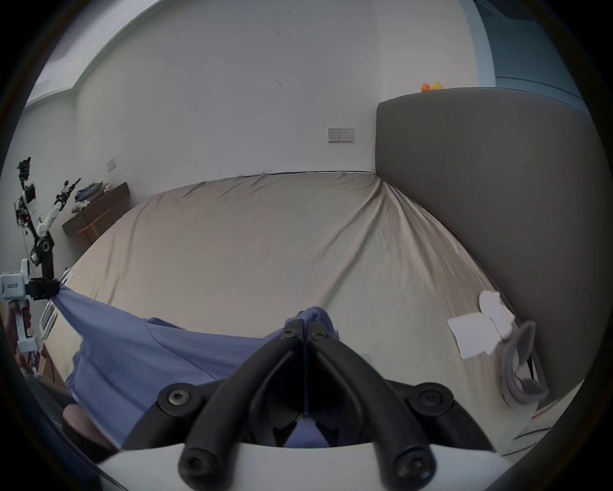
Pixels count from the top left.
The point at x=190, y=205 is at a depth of 0.87 m.
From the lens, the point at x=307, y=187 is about 0.91 m away.
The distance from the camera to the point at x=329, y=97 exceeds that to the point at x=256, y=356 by 0.84 m.
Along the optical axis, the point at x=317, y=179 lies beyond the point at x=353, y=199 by 0.27 m.
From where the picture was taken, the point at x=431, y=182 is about 0.56 m away.
